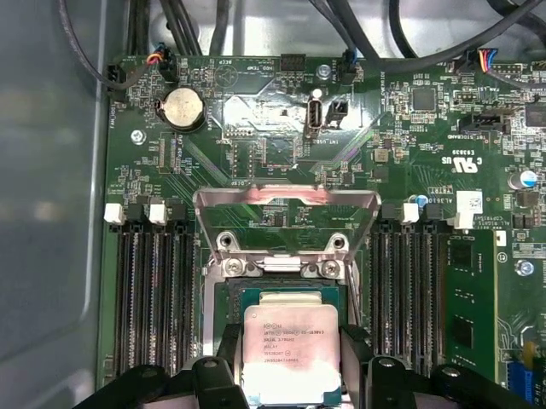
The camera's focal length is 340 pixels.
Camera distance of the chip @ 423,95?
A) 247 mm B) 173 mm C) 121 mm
B) 173 mm
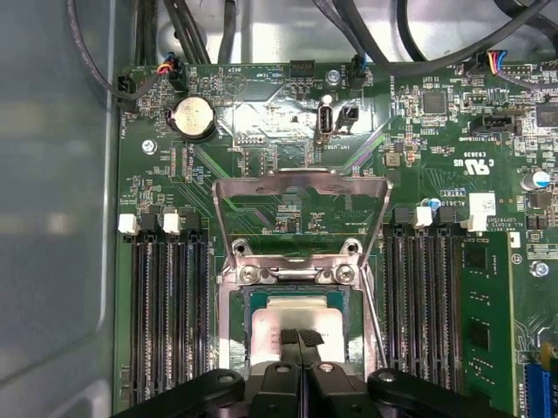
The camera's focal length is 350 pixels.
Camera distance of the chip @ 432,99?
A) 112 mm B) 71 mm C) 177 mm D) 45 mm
C) 177 mm
